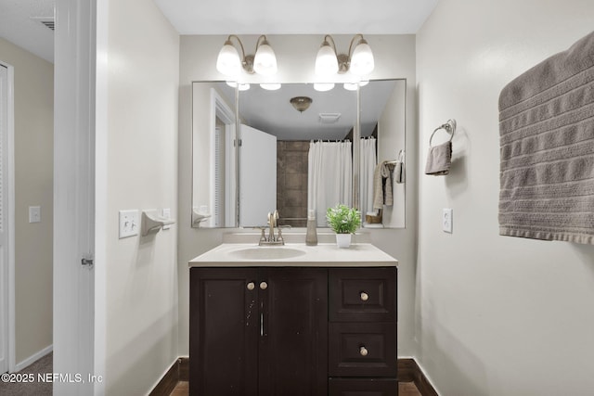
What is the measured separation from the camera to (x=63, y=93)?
1.17m

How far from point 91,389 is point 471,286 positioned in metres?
1.61

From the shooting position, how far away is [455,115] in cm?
146

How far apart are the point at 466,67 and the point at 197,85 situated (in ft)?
5.10

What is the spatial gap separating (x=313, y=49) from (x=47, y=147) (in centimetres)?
205

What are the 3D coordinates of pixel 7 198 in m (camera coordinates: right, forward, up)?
(-1.88, 1.96, 0.00)

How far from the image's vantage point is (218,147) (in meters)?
1.99

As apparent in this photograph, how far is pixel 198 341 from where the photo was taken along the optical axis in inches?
55.4

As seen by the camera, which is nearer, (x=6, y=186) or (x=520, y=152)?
(x=520, y=152)

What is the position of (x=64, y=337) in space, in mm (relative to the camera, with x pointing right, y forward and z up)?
(-896, 1162, -537)

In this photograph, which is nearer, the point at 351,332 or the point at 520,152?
the point at 520,152

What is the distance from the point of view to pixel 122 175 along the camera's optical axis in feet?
4.45

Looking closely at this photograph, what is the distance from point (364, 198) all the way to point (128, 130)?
139cm

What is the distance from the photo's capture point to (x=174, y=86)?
1912mm

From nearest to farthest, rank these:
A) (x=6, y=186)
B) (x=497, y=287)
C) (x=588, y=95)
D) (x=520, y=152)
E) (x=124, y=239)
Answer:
(x=588, y=95), (x=520, y=152), (x=497, y=287), (x=124, y=239), (x=6, y=186)

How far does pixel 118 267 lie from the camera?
1.34m

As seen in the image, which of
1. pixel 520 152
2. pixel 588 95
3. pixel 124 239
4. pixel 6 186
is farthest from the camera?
pixel 6 186

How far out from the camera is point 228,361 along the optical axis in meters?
1.41

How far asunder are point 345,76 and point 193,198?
1.29m

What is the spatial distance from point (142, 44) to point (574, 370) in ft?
6.90

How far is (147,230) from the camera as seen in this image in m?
1.54

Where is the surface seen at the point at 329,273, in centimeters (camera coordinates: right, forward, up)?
(15, 142, -36)

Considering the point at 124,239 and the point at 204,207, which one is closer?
the point at 124,239
